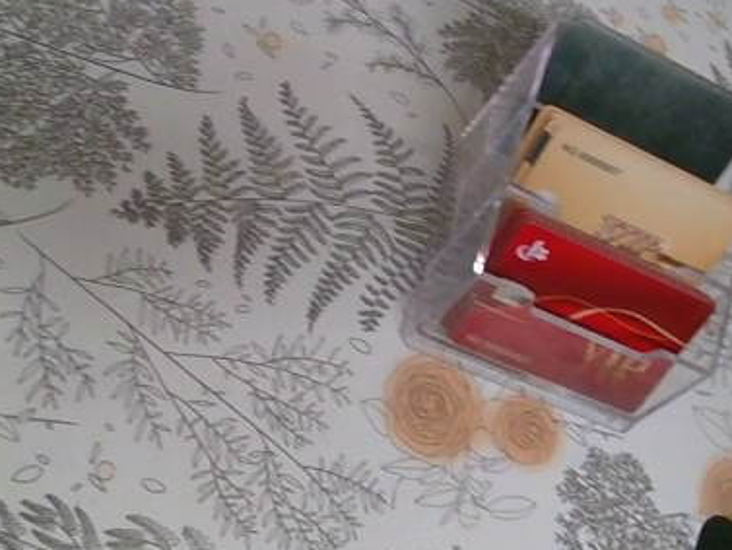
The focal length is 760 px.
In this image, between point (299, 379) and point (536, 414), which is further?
point (536, 414)

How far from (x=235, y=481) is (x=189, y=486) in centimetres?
1.6

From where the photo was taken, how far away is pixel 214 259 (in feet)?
0.900

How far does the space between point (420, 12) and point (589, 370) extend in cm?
17.3

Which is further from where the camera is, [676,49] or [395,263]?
[676,49]

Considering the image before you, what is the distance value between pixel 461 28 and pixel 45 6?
18.0 cm

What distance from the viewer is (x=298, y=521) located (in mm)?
259

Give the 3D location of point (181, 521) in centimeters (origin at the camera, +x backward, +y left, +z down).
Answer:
(-24.5, 6.1, 8.1)

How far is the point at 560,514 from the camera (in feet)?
0.980

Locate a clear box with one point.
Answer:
[597, 228]

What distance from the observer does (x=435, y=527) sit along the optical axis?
278mm

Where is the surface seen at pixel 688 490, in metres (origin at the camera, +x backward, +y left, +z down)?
(-0.324, -0.134, 0.090)

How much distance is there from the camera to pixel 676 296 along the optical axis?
0.944ft

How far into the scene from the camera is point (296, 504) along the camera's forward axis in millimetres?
261

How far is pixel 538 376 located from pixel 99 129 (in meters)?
0.190

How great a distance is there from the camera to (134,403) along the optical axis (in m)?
0.250

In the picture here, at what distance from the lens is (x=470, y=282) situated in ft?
0.895

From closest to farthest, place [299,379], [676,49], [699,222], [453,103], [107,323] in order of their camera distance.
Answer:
[107,323], [299,379], [699,222], [453,103], [676,49]
